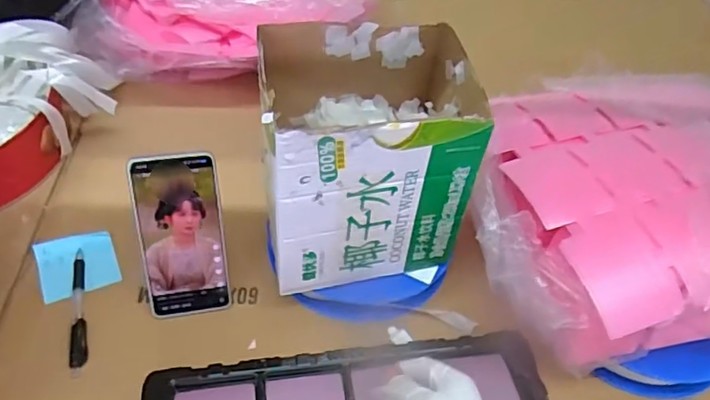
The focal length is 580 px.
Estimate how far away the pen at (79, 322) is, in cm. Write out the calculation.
Edges: (78, 250), (78, 369)
Real size across the view: about 11.9 cm
Size in the image = 369 - 250 = 119 px
Distance = focal length * real size / size in the image = 580 * 11.9 / 119 = 58.0 cm
